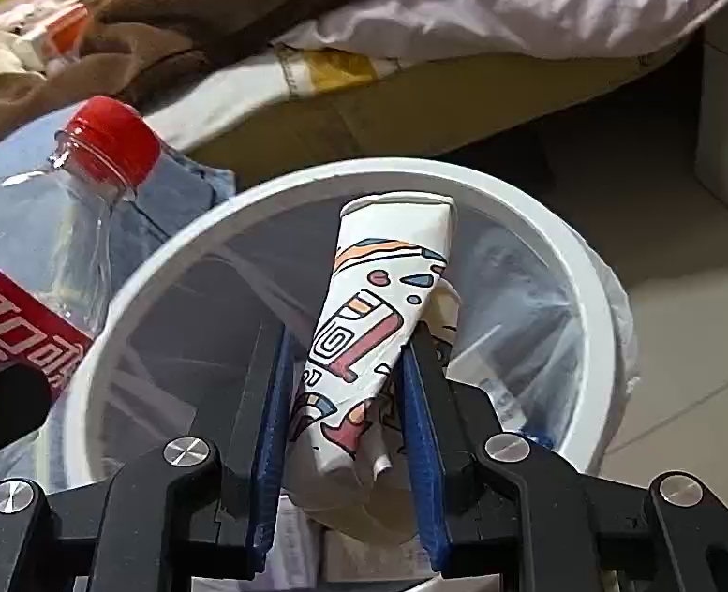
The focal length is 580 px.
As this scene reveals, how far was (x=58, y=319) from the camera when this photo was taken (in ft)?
0.43

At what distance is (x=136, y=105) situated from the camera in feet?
2.26

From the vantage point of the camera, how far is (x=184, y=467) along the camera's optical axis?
3.03 inches

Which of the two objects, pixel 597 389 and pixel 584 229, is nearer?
pixel 597 389

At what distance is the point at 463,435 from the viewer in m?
0.09

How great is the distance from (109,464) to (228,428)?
0.18m

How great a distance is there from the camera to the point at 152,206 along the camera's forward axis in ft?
1.60

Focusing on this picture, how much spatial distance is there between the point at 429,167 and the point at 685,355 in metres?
0.60

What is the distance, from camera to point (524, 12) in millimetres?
596

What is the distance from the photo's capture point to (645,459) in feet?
2.09

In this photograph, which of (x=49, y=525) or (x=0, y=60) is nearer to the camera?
(x=49, y=525)

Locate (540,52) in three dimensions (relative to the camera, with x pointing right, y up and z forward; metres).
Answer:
(0.216, 0.284, 0.627)

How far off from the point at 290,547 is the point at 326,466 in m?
0.17

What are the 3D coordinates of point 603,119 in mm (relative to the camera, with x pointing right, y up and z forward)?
(486, 337, 1051)

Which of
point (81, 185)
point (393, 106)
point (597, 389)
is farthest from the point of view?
point (393, 106)

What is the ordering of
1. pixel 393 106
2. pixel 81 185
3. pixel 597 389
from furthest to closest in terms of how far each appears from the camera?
pixel 393 106 → pixel 597 389 → pixel 81 185

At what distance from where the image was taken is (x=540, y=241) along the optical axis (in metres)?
0.24

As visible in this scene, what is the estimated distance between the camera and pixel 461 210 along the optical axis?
28.5 centimetres

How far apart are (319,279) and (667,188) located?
797mm

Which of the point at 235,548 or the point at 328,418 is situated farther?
the point at 328,418

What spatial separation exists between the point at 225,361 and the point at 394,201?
0.23 meters

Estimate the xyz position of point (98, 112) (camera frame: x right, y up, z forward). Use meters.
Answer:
(-0.076, 0.051, 0.148)

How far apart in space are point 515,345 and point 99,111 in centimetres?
20.9
